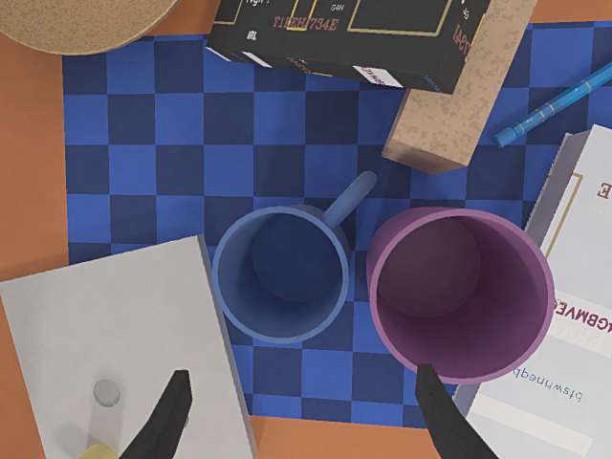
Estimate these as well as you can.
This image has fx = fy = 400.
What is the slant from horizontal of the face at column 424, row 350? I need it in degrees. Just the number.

90

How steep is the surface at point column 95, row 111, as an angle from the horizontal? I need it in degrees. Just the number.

0

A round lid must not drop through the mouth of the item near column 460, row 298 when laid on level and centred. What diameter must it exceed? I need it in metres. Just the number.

0.07

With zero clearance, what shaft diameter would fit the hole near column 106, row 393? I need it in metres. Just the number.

0.02

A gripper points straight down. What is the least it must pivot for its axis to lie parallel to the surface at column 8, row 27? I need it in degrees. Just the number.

28

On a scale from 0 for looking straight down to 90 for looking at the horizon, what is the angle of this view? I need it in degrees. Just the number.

8

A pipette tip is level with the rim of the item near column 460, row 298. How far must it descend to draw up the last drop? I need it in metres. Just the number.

0.09

